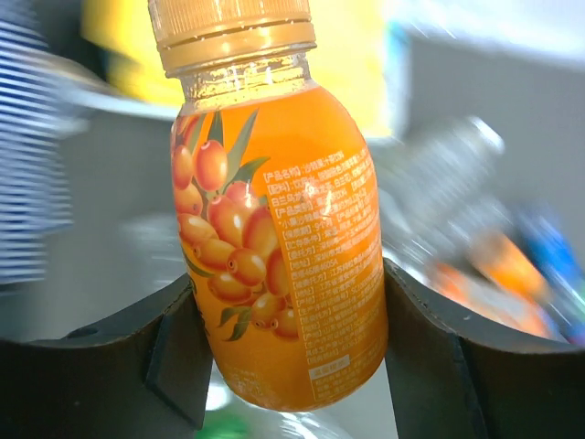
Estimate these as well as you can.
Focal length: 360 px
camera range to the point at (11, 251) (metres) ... 0.365
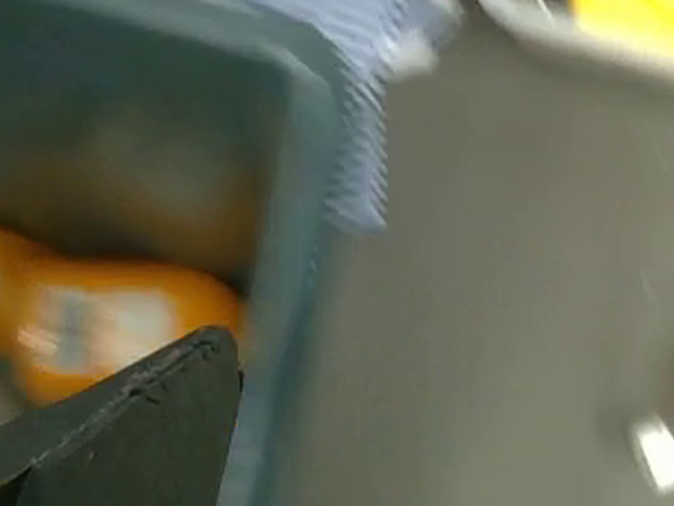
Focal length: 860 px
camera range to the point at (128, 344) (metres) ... 0.391
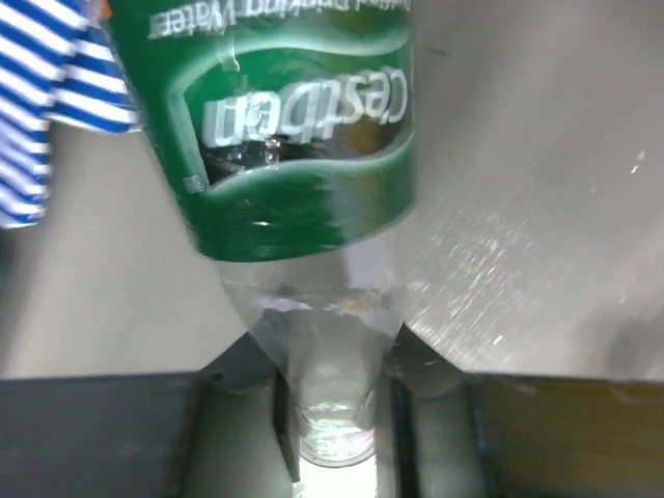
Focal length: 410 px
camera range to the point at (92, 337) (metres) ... 0.187
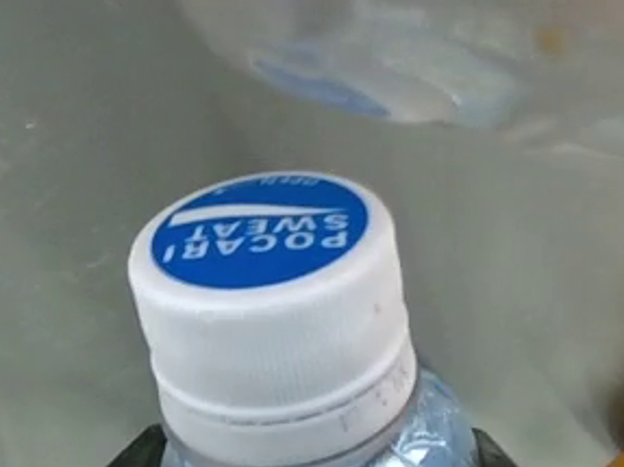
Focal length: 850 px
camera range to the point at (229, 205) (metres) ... 0.102
